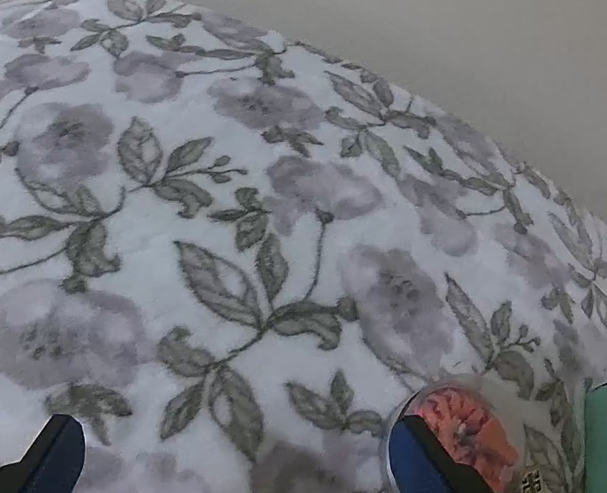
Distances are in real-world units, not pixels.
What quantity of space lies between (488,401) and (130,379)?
182 millimetres

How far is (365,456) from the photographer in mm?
178

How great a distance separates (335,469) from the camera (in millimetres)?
171

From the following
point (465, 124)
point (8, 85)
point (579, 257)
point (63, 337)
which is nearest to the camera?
point (63, 337)

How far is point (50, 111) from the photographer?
0.759 ft

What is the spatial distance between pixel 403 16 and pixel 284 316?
281 millimetres

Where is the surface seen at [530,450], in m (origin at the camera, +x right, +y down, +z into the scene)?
(0.133, 0.108, 0.205)

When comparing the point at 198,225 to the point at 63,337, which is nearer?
the point at 63,337

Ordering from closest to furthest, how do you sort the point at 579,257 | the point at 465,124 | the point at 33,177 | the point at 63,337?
1. the point at 63,337
2. the point at 33,177
3. the point at 579,257
4. the point at 465,124

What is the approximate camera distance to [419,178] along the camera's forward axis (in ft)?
0.946

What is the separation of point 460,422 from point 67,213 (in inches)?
8.31

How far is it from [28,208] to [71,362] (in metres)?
0.088

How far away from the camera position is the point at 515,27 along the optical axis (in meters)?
0.305

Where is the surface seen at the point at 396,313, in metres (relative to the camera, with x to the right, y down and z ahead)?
(0.049, 0.034, 0.223)

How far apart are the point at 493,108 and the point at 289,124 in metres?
0.206

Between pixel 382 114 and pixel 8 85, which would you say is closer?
pixel 8 85

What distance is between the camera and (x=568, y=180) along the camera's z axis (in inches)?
14.89

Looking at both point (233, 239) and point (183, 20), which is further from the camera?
point (183, 20)

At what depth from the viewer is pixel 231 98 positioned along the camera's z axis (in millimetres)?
278

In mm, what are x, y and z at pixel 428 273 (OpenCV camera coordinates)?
(71, 14, 244)

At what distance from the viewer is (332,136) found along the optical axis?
11.17 inches

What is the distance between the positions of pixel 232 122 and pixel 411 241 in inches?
5.11

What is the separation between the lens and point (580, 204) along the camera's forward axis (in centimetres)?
35.5
